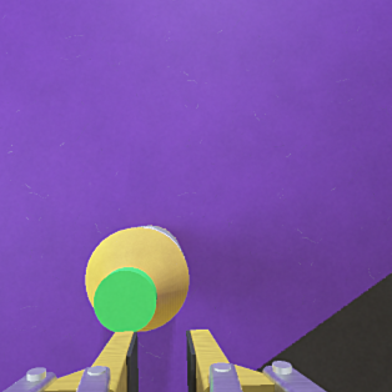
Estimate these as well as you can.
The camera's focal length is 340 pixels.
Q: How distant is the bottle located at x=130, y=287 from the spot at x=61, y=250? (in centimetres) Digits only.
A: 22.4
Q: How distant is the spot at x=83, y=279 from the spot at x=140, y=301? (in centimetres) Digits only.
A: 21.8
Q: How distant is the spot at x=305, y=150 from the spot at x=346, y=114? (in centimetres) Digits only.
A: 5.9
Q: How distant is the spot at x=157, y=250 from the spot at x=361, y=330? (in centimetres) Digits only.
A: 124.9
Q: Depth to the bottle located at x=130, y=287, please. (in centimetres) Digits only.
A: 15.5
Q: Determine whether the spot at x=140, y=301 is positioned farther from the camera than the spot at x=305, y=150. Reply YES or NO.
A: NO
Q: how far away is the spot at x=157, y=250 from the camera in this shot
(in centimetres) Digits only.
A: 20.1
